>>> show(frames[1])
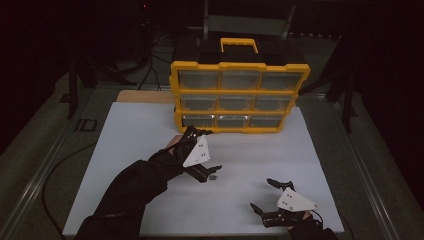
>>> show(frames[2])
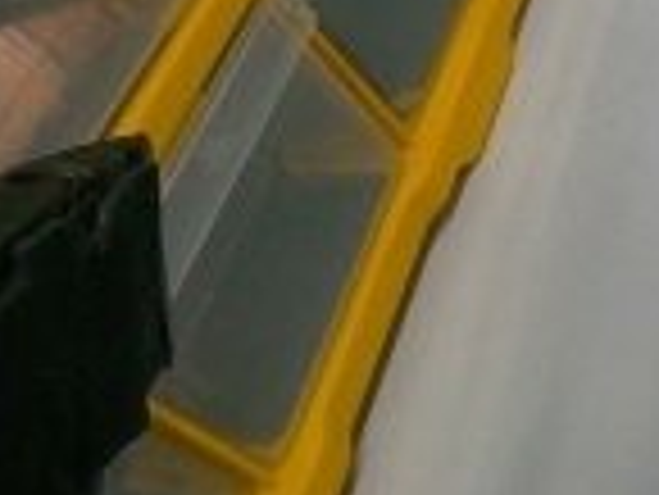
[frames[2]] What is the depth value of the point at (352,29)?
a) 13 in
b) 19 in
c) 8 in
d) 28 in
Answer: a)
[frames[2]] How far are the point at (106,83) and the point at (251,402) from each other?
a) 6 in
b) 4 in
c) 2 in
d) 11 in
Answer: b)
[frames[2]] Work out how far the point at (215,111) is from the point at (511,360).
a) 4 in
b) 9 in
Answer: a)
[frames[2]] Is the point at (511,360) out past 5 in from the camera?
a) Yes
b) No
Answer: a)
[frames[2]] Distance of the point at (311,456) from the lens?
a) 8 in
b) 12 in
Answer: b)
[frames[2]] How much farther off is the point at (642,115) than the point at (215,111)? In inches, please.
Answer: 2 in.
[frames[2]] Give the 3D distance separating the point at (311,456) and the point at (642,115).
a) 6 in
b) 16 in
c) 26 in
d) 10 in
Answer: a)
